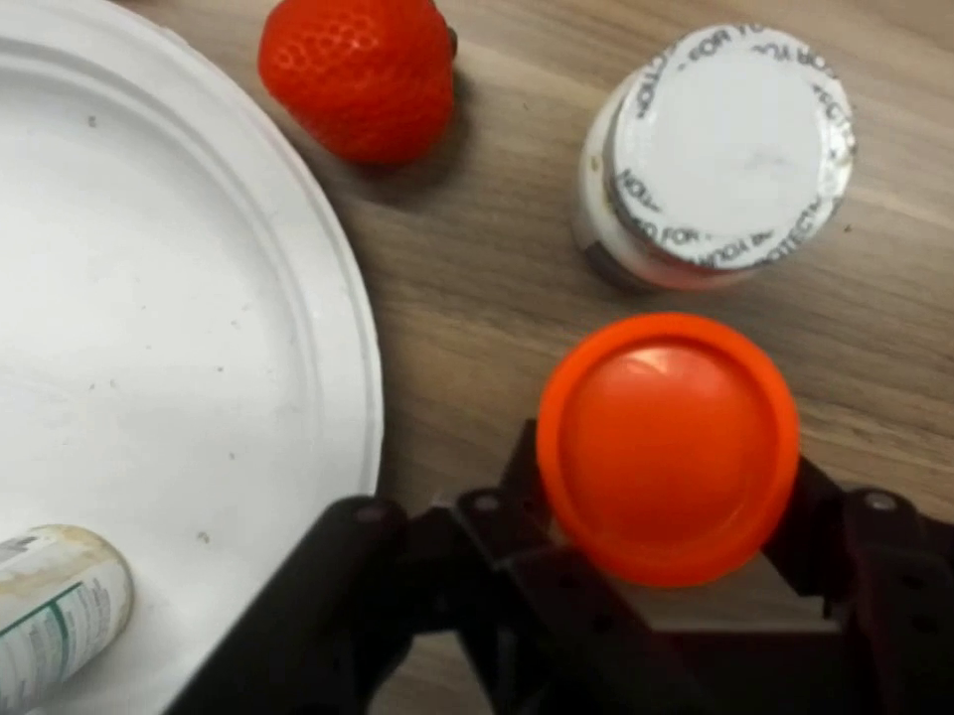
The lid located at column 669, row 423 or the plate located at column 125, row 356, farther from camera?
the plate

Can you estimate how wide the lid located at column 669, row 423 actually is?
53 mm

